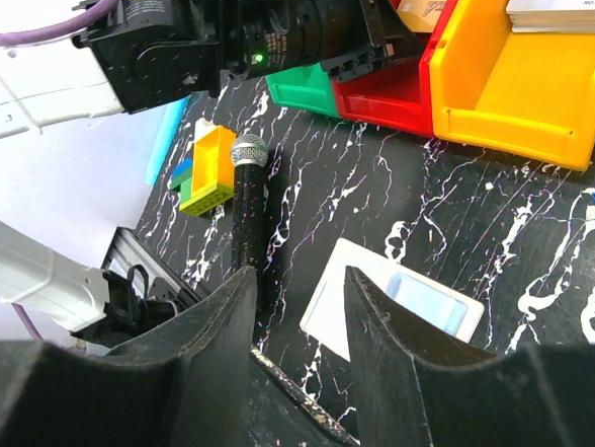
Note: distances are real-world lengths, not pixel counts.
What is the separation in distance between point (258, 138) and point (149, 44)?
10.86 inches

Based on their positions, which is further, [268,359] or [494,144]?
[268,359]

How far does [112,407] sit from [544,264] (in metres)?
0.322

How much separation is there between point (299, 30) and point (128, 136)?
57.3 centimetres

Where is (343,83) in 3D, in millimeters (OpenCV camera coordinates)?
(48, -144, 408)

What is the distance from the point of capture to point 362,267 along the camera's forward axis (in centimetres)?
39.9

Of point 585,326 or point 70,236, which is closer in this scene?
point 585,326

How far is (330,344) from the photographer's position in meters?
0.401

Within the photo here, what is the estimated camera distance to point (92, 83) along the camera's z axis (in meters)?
0.263

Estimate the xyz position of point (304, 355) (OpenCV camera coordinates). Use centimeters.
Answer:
(0.7, 14.1, 42.5)

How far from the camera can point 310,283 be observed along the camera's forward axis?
0.442 m

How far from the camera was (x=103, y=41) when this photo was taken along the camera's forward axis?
245 millimetres

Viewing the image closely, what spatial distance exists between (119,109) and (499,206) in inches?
11.94

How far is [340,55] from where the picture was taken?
0.341 meters

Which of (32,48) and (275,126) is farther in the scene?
(275,126)

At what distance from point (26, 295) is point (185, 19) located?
0.333 metres

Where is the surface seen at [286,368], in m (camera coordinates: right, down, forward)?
(-0.012, 0.159, 0.436)

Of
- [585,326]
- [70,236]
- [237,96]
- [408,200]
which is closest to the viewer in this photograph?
[585,326]

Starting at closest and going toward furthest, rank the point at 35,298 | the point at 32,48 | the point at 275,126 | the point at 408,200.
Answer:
1. the point at 32,48
2. the point at 408,200
3. the point at 35,298
4. the point at 275,126

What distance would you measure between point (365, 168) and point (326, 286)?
13.3 centimetres

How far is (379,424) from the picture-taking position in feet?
0.266

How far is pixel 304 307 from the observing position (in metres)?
0.441

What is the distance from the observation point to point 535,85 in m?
0.324
